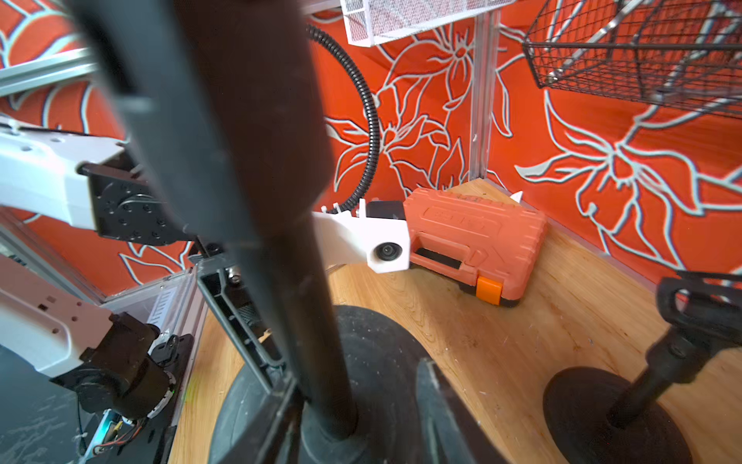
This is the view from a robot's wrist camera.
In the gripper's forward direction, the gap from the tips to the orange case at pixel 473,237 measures 13.3 inches.
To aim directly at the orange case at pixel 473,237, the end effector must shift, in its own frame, down.
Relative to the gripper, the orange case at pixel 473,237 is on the right.
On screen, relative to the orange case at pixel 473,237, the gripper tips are lower.
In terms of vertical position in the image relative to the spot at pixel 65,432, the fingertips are further up.
